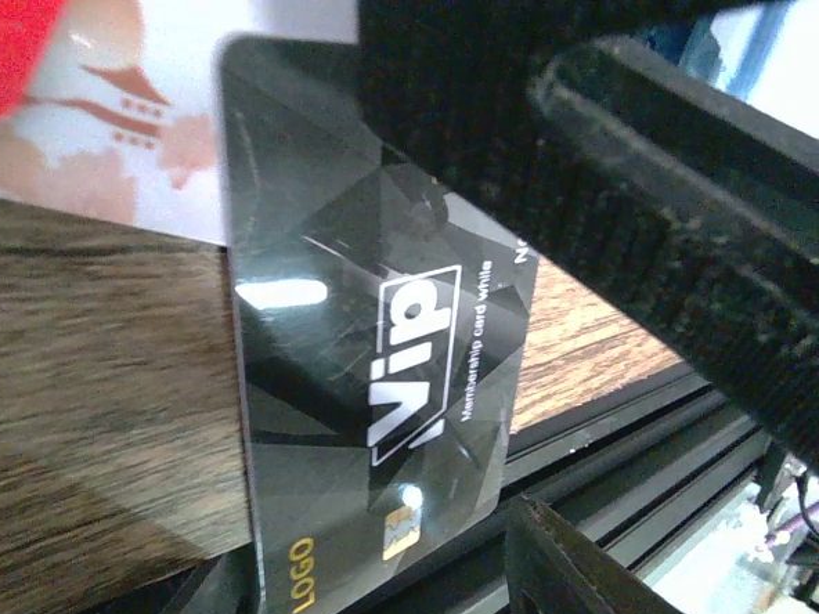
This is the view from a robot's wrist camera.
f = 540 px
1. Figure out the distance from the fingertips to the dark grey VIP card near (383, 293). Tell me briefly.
Approximately 4.6 cm.
